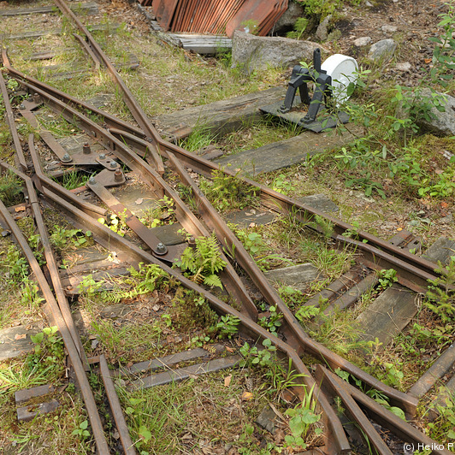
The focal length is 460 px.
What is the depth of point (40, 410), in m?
3.207
